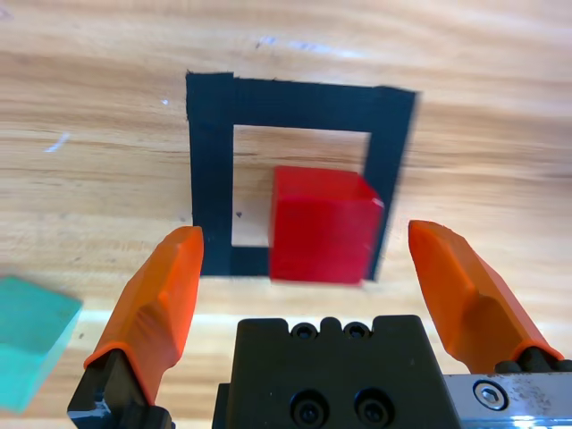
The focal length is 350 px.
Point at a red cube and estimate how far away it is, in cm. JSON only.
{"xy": [326, 214], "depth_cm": 13.4}
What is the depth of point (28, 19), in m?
0.14
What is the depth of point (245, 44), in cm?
14.5
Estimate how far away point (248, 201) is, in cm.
17.5
